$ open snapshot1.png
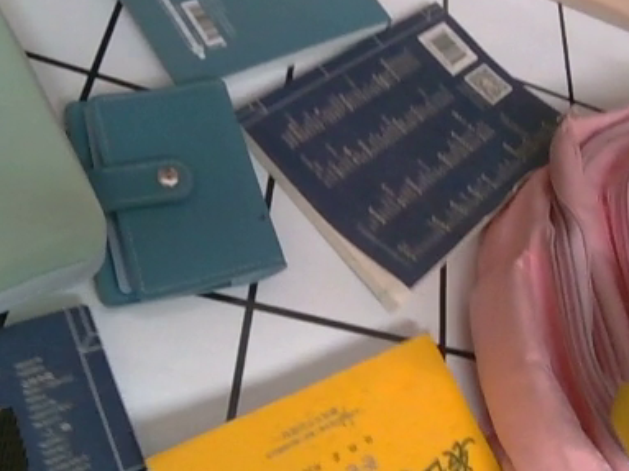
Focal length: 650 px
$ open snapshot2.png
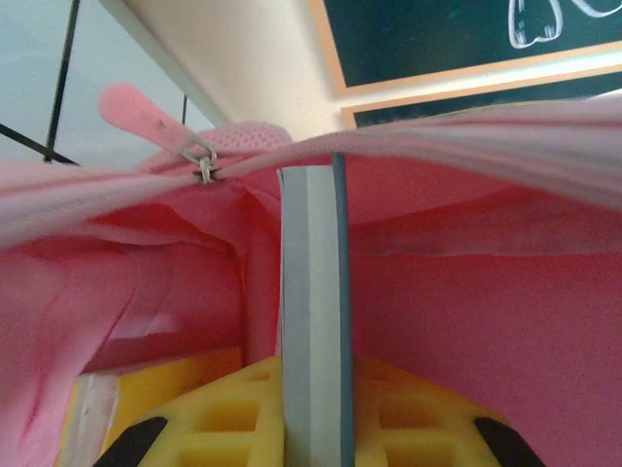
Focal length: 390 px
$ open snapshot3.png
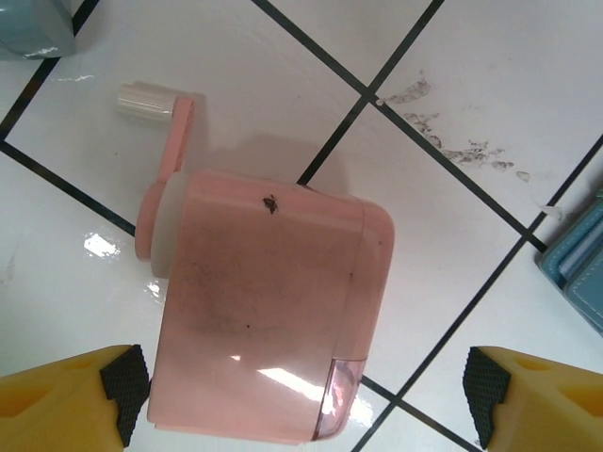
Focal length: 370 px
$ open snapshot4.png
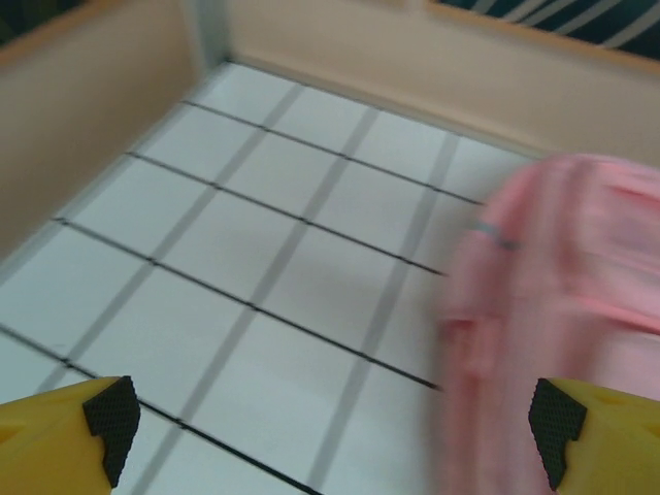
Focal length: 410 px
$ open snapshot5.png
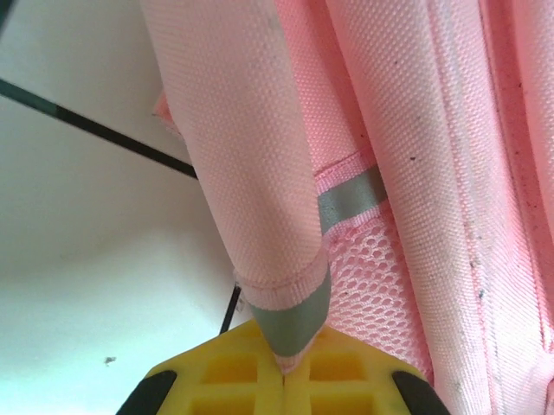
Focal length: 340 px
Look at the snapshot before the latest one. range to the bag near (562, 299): 24.9cm.
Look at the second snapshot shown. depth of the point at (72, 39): 18.9cm.
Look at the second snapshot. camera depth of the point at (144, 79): 24.2cm.
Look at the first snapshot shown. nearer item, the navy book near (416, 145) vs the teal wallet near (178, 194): The teal wallet.
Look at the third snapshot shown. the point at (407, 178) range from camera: 15.9cm.
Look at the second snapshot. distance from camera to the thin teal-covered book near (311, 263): 6.5cm.
